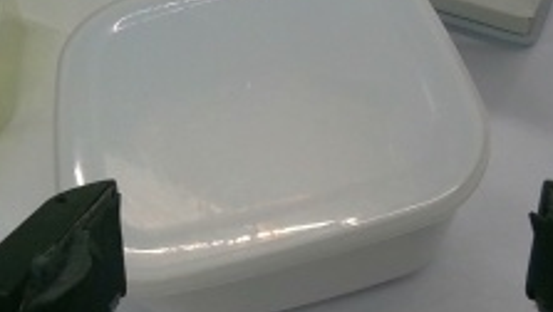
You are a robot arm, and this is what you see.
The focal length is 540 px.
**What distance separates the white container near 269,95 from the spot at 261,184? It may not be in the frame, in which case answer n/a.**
3.1 cm

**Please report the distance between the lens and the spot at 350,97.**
16.1 cm

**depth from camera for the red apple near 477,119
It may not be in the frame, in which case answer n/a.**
n/a

